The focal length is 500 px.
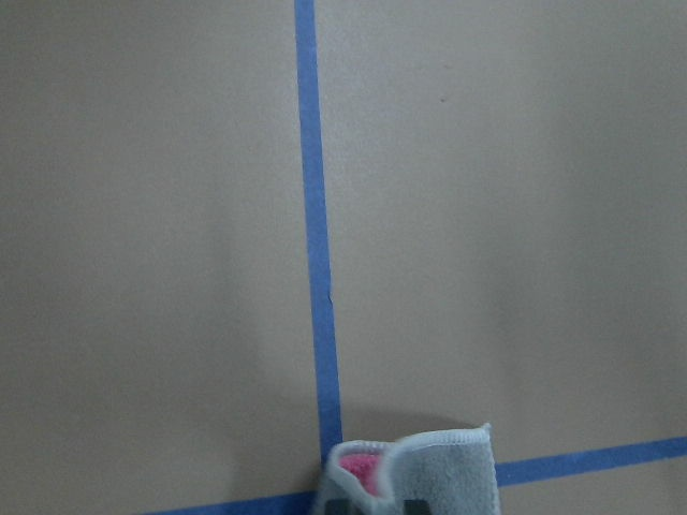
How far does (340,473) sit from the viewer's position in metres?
0.19

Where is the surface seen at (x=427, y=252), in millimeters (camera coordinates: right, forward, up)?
(42, 250, 4)

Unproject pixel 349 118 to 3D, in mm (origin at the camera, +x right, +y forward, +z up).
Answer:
(3, 252, 72)

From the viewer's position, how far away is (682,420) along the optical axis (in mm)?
280

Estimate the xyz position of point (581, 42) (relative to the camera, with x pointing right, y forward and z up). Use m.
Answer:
(0.153, 0.319, 0.140)

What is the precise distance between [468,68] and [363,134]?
83 millimetres

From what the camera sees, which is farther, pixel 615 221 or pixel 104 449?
pixel 615 221

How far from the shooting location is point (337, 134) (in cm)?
24.8

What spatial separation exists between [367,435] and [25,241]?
0.16 meters

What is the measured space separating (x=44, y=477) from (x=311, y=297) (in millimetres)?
121

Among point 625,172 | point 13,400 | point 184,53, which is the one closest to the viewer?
point 13,400

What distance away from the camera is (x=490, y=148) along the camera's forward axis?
0.911 feet

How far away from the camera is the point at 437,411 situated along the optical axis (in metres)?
0.23

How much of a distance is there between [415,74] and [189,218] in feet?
0.48

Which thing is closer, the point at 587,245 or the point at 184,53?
the point at 184,53

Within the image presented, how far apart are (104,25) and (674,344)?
345 millimetres

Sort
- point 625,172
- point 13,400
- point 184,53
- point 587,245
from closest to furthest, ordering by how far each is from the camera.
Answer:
point 13,400
point 184,53
point 587,245
point 625,172

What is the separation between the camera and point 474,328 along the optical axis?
0.818 feet

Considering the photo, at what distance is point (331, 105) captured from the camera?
251 millimetres

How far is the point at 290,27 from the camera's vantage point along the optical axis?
0.829 feet

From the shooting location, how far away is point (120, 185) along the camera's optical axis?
0.21 m

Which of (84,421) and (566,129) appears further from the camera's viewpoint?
(566,129)

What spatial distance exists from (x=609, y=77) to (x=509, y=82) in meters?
0.08
